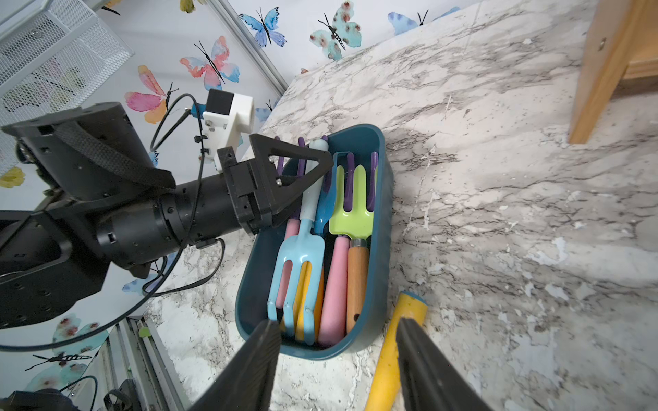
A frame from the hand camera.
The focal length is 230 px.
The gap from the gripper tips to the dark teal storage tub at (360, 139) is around 25 cm.
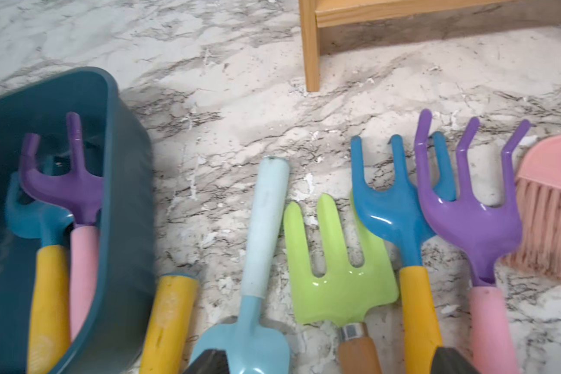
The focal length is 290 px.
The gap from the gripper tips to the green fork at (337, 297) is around 10 cm.
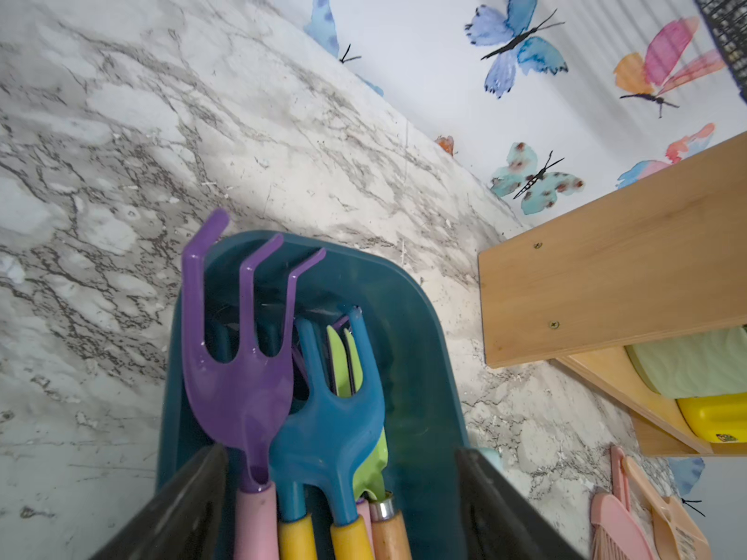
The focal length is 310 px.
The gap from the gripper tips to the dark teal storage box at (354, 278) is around 12 cm.
